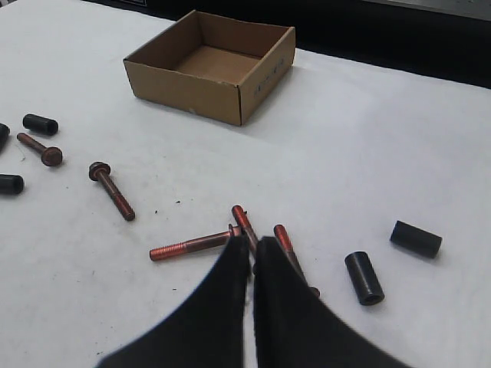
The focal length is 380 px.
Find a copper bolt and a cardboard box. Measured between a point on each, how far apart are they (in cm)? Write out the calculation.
Copper bolt: at (219, 239), depth ≈ 30.1 cm
Cardboard box: at (212, 65), depth ≈ 50.9 cm
Gap in the image plane ≈ 19.8 cm
Depth gap = 50.9 - 30.1 = 20.8 cm
Total distance = √(gap in the image plane² + depth gap²) = √(19.8² + 20.8²) = 28.7 cm
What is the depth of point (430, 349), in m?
0.245
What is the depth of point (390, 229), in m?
0.314
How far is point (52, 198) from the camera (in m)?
0.349
